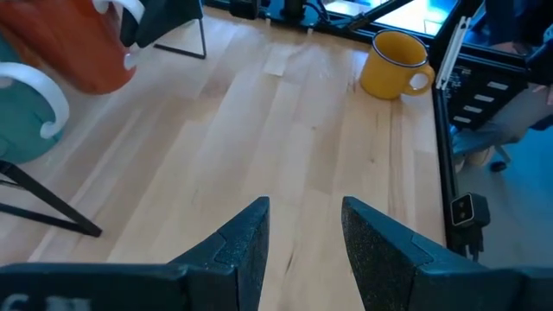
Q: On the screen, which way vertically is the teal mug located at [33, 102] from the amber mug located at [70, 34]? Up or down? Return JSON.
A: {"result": "down"}
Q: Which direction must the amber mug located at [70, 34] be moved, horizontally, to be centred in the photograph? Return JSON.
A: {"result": "right"}
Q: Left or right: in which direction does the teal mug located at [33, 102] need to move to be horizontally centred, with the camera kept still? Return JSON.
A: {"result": "right"}
